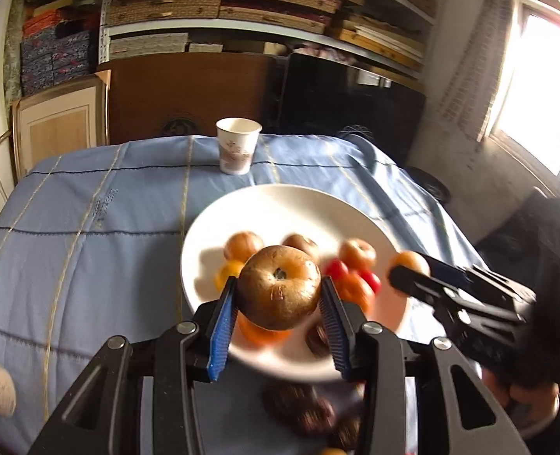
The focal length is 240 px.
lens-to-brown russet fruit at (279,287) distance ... 4.1 inches
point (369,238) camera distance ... 12.4 inches
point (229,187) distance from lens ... 14.7 inches
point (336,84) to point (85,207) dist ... 46.8 inches
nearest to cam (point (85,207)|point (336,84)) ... Point (85,207)
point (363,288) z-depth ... 8.5 inches
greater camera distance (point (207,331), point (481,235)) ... Point (481,235)
